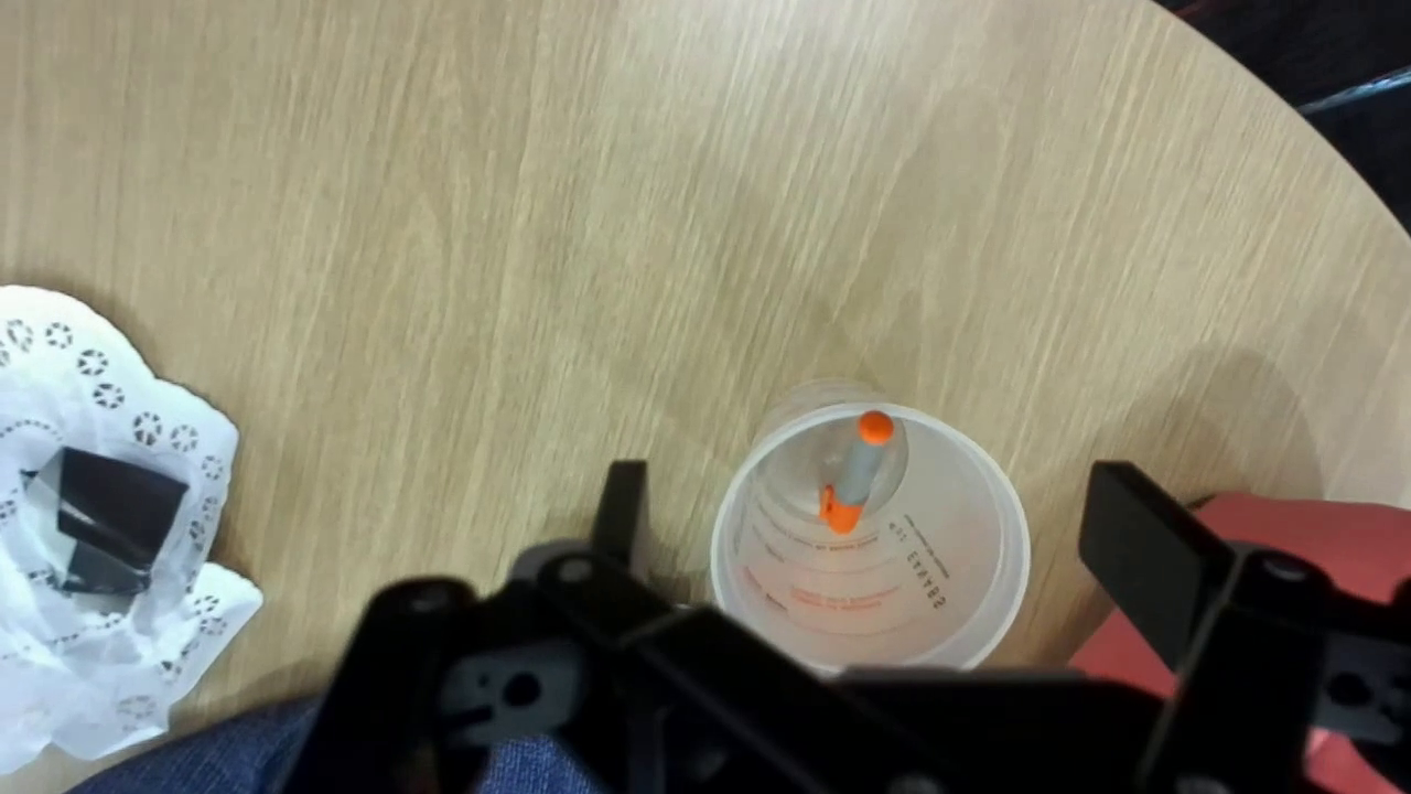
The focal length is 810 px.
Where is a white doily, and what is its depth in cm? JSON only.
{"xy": [100, 671], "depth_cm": 35.1}
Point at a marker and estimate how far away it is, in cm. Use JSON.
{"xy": [844, 494], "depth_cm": 29.6}
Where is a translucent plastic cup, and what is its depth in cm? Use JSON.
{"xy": [894, 593], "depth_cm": 28.3}
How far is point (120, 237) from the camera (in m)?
0.333
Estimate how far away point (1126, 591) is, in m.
0.143
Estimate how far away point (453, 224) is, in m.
0.325
